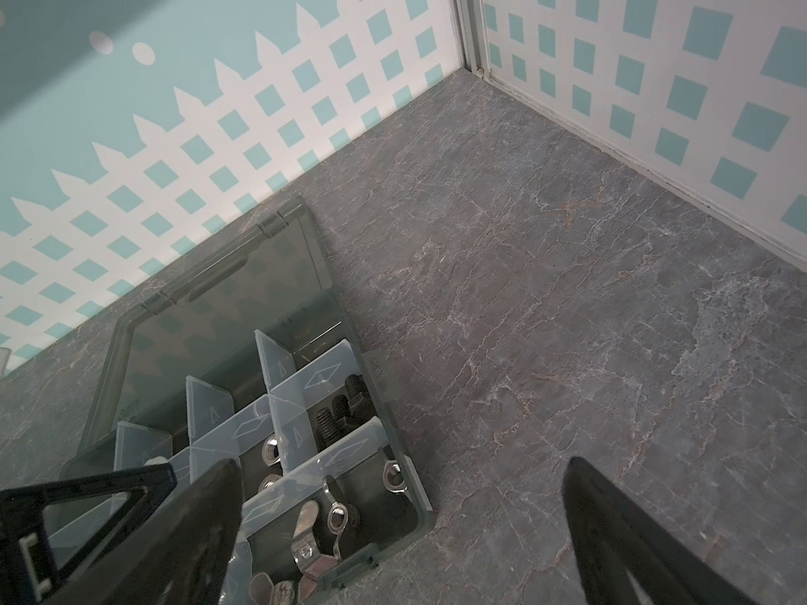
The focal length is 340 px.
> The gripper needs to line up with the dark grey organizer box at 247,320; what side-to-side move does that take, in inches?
left 7.0 inches
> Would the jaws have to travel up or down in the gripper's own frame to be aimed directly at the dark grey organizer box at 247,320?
down
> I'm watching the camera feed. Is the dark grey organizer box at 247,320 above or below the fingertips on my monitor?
above
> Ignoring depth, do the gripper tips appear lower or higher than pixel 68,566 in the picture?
higher
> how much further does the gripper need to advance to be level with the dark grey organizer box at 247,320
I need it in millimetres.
281 millimetres
